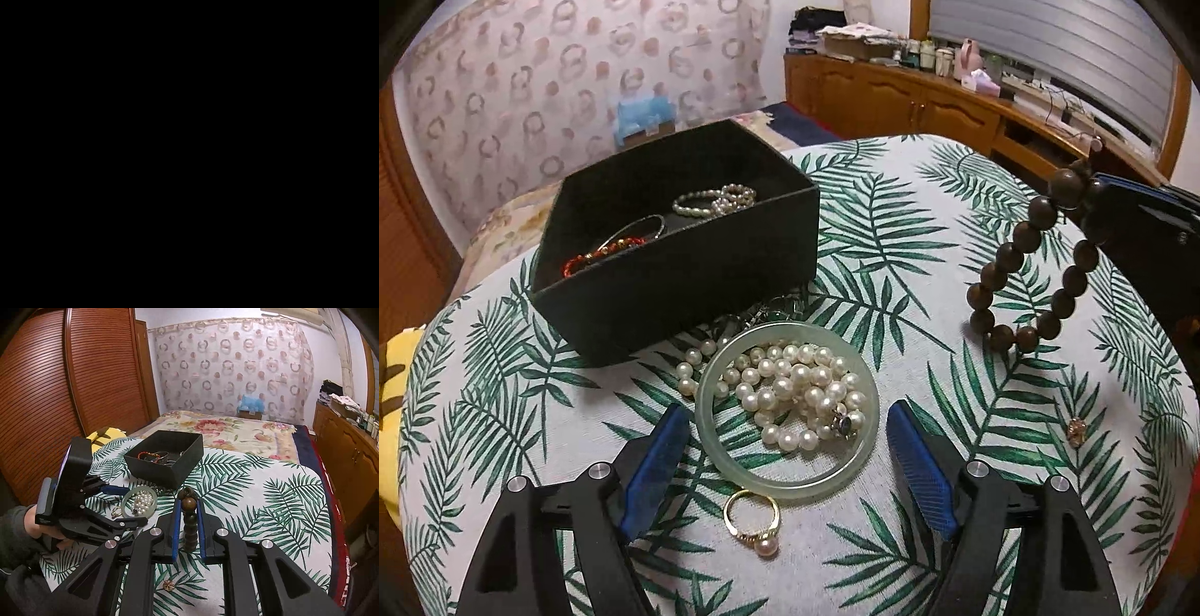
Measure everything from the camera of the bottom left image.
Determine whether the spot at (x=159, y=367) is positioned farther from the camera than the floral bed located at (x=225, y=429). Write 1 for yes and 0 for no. 1
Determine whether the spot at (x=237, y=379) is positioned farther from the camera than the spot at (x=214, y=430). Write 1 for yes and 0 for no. 1
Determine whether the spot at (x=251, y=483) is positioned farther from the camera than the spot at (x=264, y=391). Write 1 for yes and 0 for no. 0
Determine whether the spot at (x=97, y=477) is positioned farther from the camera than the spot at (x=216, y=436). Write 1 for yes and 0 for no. 0
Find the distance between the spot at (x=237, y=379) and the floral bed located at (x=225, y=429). 108.6cm.
